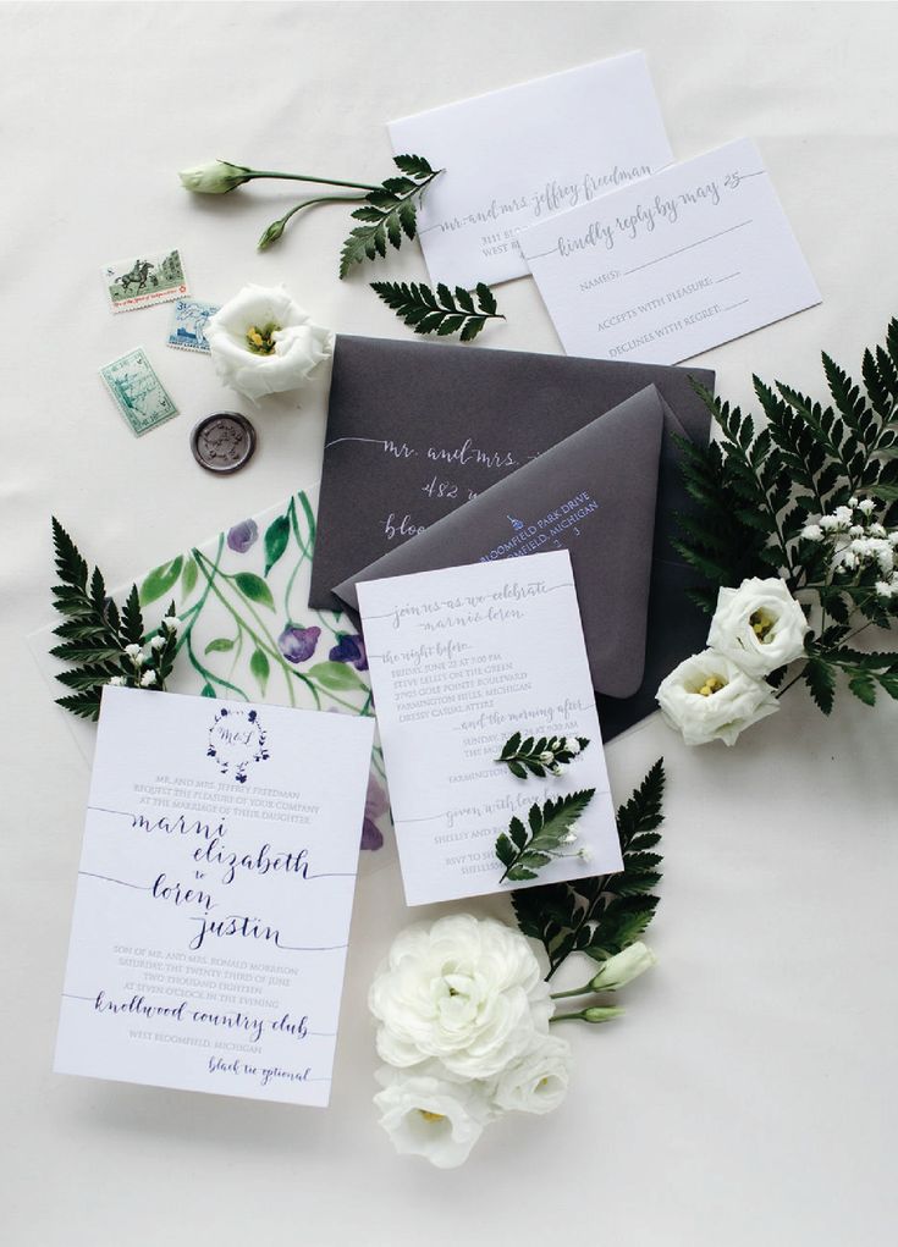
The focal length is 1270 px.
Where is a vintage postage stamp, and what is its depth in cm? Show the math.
Location: (137, 392)
Opposite edges: (119, 359), (156, 424)
Span in the image = √((156 − 119)² + (424 − 359)²) = 75 px
Physical span ≈ 3.6 cm
Distance from the camera = focal length × physical span ÷ span in the image = 1270 × 3.6 ÷ 75 = 61.0 cm
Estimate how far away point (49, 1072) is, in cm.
59.4
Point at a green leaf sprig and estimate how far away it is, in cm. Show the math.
Location: (601, 895)
Opposite edges: (546, 975), (664, 771)
Span in the image = √((664 − 546)² + (975 − 771)²) = 236 px
Physical span ≈ 11.0 cm
Distance from the camera = focal length × physical span ÷ span in the image = 1270 × 11.0 ÷ 236 = 59.2 cm
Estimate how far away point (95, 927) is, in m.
0.577
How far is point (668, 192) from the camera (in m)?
0.608
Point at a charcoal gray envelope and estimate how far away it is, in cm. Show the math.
Location: (447, 424)
Opposite edges: (320, 487), (710, 371)
Span in the image = √((710 − 320)² + (487 − 371)²) = 407 px
Physical span ≈ 19.1 cm
Distance from the camera = focal length × physical span ÷ span in the image = 1270 × 19.1 ÷ 407 = 59.6 cm
